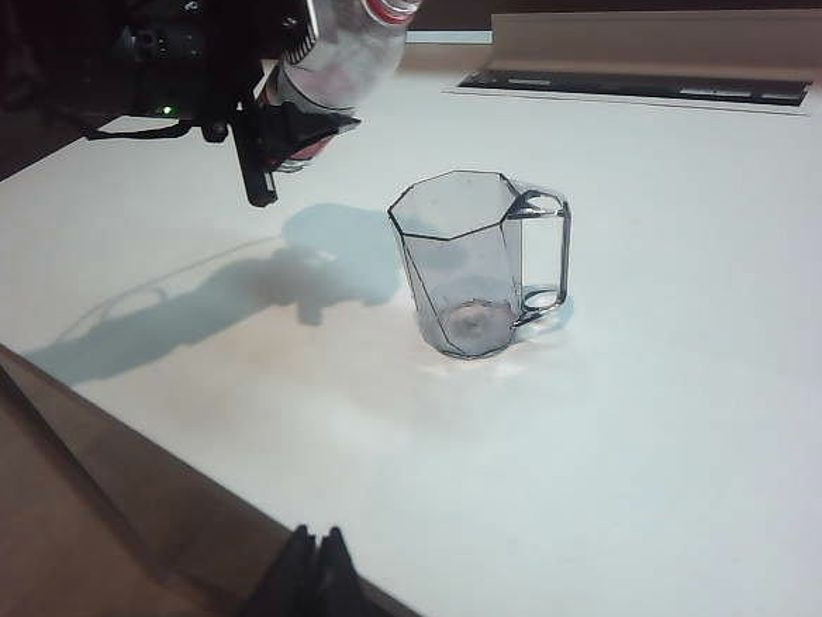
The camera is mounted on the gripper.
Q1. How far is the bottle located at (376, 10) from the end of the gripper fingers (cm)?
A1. 33.1

